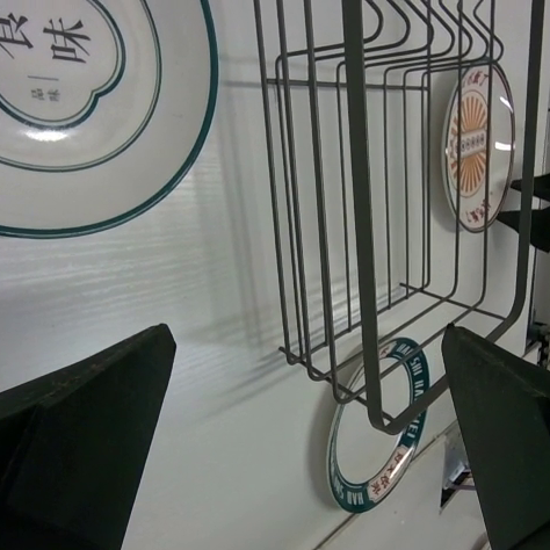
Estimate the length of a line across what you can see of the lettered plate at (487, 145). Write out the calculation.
Physical size ≈ 19.2 cm
Edges: (472, 231), (483, 67)
Size in pixels = sqrt((483 - 472)^2 + (231 - 67)^2) = 164 px
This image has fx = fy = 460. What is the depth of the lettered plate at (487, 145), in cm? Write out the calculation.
Depth = focal length * physical size / size in pixels = 460 * 19.2 / 164 = 53.9 cm
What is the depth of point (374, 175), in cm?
39.9
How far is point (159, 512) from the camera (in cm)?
28.7
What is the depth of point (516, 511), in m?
0.093
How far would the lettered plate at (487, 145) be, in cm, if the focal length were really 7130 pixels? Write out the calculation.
Depth = focal length * physical size / size in pixels = 7130 * 19.2 / 164 = 834.7 cm
